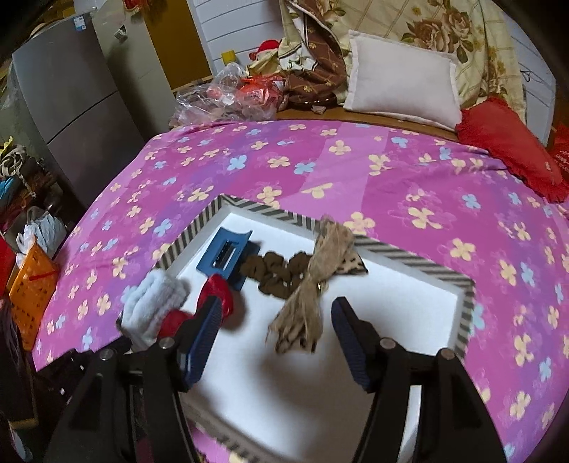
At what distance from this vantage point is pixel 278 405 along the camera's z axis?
0.510 ft

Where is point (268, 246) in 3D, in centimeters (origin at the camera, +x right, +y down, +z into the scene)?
(-0.7, 0.3, 26.4)

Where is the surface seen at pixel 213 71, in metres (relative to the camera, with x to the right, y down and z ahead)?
(-0.314, -0.895, 0.838)

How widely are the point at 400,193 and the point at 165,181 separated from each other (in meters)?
0.473

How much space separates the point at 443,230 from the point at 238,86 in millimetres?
812

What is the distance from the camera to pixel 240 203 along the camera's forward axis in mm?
284

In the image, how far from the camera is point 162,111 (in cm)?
118.3

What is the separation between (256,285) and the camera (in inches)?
9.30

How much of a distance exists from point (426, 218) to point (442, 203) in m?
0.051

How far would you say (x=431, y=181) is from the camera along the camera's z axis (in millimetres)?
271

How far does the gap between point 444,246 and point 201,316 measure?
27.4 cm

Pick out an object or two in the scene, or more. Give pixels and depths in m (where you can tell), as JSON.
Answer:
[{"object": "white pillow", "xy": [402, 78], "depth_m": 0.450}, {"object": "fluffy white scrunchie", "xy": [154, 302], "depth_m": 0.206}, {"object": "brown scrunchie", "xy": [275, 272], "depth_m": 0.218}, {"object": "red bow", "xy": [216, 292]}, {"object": "red cushion", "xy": [512, 150]}, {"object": "leopard-and-burlap bow", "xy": [313, 288], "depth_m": 0.186}]

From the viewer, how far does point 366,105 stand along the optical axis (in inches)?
21.28

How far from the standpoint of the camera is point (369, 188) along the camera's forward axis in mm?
277

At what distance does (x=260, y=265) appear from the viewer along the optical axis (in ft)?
0.726

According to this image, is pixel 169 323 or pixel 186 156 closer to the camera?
pixel 169 323

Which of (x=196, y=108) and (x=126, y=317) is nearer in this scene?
(x=126, y=317)

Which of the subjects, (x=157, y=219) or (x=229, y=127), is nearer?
(x=157, y=219)
